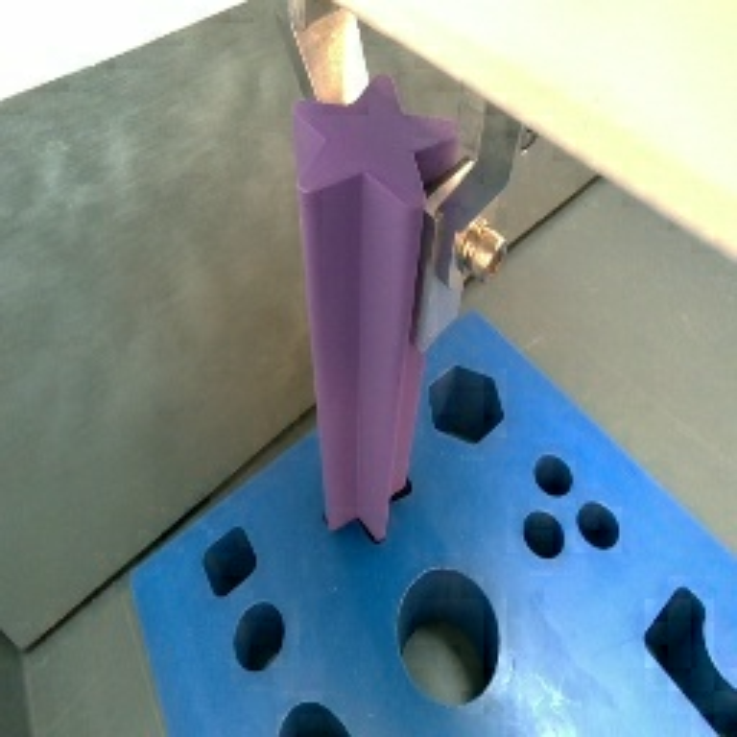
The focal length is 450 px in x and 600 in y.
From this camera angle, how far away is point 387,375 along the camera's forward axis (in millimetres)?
163

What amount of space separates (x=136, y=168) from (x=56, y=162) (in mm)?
42

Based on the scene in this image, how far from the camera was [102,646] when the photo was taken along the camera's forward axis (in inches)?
9.93

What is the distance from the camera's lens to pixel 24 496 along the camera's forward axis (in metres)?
0.246

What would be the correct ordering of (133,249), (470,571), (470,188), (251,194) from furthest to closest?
(251,194)
(133,249)
(470,571)
(470,188)

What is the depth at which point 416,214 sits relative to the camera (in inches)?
4.64

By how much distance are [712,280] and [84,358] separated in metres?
0.459

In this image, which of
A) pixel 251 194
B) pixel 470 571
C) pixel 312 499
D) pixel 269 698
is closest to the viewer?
pixel 269 698

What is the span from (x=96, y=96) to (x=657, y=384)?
0.390 m

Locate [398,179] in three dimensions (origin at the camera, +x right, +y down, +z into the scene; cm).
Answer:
(1.0, -3.8, 12.0)

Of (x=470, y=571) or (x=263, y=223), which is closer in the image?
(x=470, y=571)

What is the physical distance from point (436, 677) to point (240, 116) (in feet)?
0.915

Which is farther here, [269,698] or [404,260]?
[269,698]

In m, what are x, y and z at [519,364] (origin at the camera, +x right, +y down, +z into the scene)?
(0.095, -0.003, 0.268)

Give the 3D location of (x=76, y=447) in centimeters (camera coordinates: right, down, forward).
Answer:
(-16.3, 3.3, 25.6)

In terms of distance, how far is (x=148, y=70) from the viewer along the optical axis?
0.274m

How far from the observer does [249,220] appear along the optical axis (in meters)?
0.299

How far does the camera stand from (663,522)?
210 millimetres

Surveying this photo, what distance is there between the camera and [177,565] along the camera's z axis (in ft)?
0.721

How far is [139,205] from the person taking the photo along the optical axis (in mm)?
271

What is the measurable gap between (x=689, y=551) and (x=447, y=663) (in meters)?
0.119

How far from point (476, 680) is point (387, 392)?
0.132 m

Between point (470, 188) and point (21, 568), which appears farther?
point (21, 568)
